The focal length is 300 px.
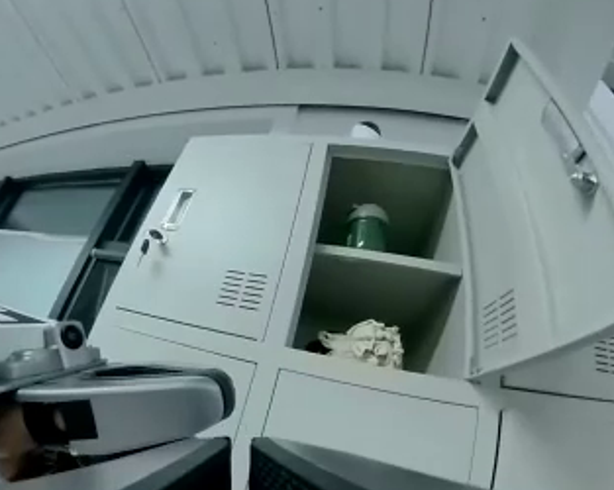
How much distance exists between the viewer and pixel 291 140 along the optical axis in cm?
63.9

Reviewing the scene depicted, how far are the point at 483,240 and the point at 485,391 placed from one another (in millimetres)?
214

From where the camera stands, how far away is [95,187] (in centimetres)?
187.0

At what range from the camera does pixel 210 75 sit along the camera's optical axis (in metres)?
1.598

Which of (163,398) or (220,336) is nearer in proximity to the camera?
(163,398)

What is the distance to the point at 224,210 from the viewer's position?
0.528 meters

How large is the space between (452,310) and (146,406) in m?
0.525

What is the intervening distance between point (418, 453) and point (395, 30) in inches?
64.09

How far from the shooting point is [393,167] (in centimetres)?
62.5

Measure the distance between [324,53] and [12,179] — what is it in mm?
3035

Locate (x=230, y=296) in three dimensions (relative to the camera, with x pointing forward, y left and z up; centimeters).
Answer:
(42.5, 11.3, -7.7)

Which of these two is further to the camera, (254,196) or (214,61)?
(214,61)

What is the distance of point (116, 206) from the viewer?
154.6 cm

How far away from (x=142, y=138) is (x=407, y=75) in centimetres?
157.2

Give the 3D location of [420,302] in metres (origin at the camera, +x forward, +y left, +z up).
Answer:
(0.598, -0.234, -0.113)

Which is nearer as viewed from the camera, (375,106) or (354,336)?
(354,336)

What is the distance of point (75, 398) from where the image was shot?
0.292 ft

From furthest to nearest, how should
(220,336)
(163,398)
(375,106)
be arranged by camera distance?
1. (375,106)
2. (220,336)
3. (163,398)

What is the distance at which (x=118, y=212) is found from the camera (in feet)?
5.120

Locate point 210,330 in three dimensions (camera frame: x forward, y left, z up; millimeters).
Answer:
(395, 135, -122)

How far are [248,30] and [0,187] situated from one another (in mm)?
2749

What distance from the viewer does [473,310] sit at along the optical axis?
1.314 ft

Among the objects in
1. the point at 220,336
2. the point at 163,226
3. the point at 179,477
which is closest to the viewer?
the point at 179,477
